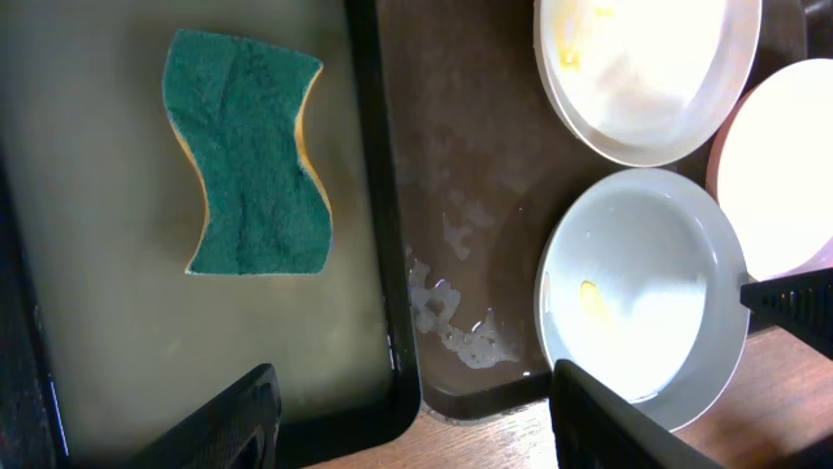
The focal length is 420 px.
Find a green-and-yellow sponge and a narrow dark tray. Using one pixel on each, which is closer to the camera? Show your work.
Green-and-yellow sponge: pixel (238, 80), depth: about 20.1 cm
Narrow dark tray: pixel (328, 437), depth: about 24.2 cm
Compare the depths: 20.1 < 24.2
Closer to the camera: green-and-yellow sponge
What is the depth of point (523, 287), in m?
0.291
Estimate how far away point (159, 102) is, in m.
0.216
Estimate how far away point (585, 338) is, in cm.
30.2
